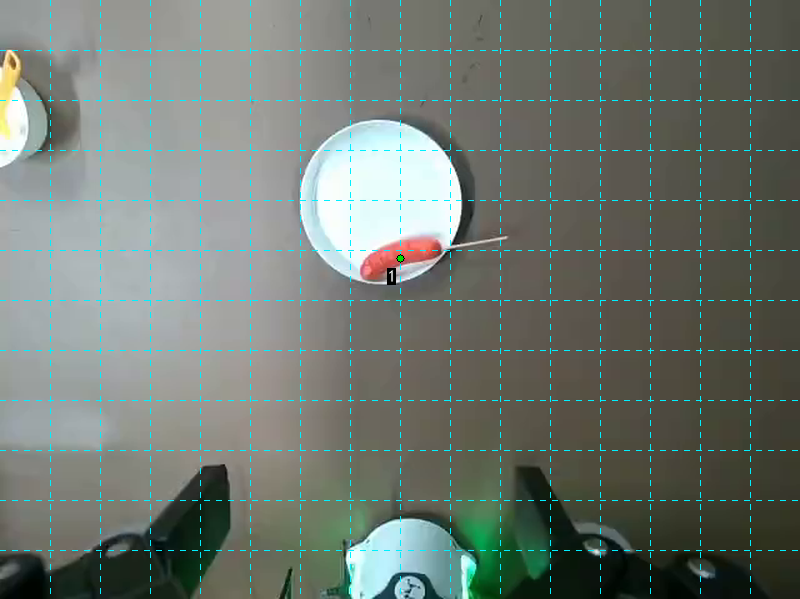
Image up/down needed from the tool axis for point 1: Up.
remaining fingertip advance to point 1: 16 in.
